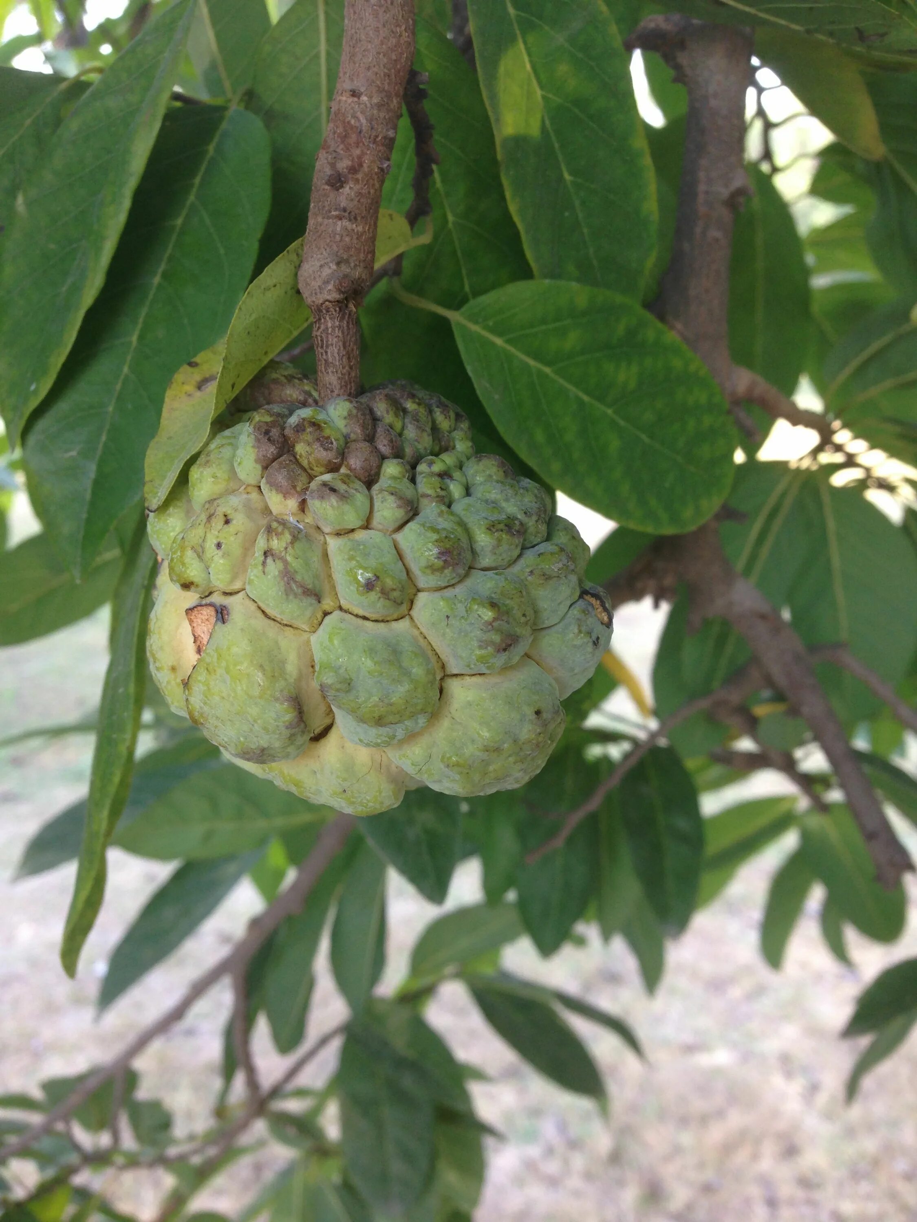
the green leaf at pixel (148,319) / the green sugar apple at pixel (368,600) distance - 10 centimetres.
less depth (the green sugar apple at pixel (368,600) vs the green leaf at pixel (148,319)) - The green sugar apple.
depth reading for the surface at (441,538) - 26 centimetres.
the surface at (446,261) vs the surface at (236,564) nearer - The surface at (236,564).
range the surface at (441,538) to the surface at (435,271) - 10 centimetres.
